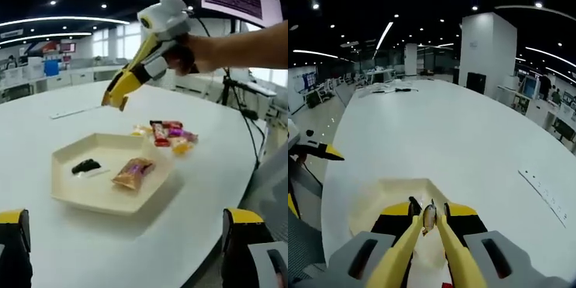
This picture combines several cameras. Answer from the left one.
the depth at the cream hexagonal tray located at (97, 195)? No need to be exact. Spell it out.
Answer: Two hundred forty-four millimetres
Now find how far the cream hexagonal tray located at (97, 195) is from the golden-brown packet located at (132, 172). No need to be exact. Spell it out.
Answer: Sixty-six millimetres
How wide is the golden-brown packet located at (132, 172), for grasping purposes? No need to be exact. Spell it out.
Answer: Thirty-seven millimetres
